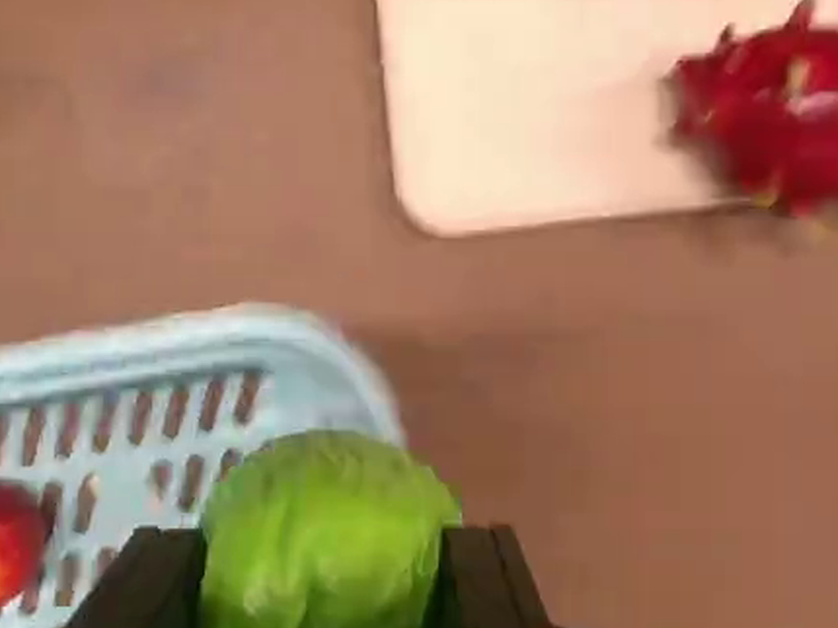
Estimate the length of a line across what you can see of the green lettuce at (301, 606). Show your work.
Physical size ≈ 3.8 cm
Edges: (200, 600), (428, 614)
Size in pixels = sqrt((428 - 200)^2 + (614 - 600)^2) = 228 px
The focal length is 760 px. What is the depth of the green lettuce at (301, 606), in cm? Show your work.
Distance from the camera = focal length * physical size / size in pixels = 760 * 3.8 / 228 = 12.7 cm
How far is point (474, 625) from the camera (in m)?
0.106
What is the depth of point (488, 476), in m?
0.483
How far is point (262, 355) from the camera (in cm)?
28.5
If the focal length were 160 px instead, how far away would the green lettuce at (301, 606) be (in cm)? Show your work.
Distance from the camera = focal length * physical size / size in pixels = 160 * 3.8 / 228 = 2.7 cm
